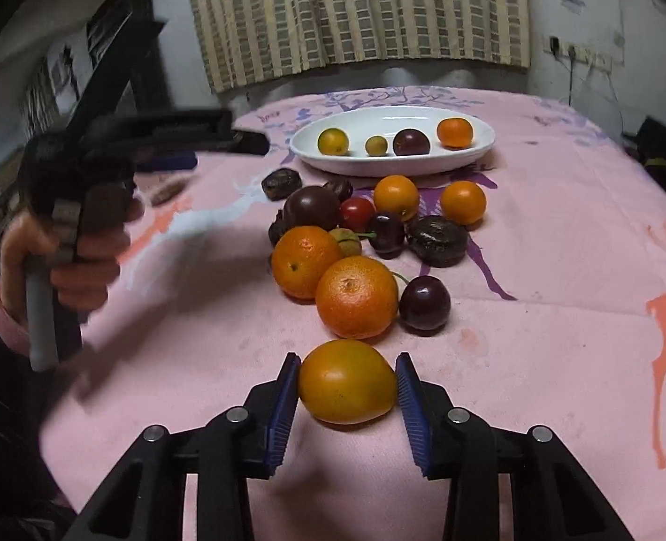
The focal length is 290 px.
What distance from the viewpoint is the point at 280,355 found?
0.500ft

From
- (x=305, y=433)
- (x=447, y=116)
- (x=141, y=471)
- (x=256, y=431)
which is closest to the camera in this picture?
(x=141, y=471)

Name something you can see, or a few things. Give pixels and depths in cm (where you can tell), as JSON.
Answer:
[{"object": "yellow-orange fruit", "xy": [348, 381], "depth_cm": 10.0}, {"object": "white oval plate", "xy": [441, 116]}]

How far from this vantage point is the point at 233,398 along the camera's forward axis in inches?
5.38

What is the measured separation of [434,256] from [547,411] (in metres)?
0.116

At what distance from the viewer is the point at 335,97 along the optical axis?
673mm

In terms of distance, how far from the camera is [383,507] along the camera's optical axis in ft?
0.275

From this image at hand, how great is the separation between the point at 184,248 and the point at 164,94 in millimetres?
1635

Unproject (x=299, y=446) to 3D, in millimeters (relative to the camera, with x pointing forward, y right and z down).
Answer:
(111, -16, 78)

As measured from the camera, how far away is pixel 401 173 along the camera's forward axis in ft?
0.829

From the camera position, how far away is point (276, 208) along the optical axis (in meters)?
0.280

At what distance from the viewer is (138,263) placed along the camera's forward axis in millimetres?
265

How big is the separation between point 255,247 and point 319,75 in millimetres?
1182

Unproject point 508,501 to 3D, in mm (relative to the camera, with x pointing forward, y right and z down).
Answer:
(71, 69, 91)

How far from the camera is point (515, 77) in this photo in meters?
0.786

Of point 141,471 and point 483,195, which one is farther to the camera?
point 483,195

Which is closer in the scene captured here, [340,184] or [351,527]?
[351,527]
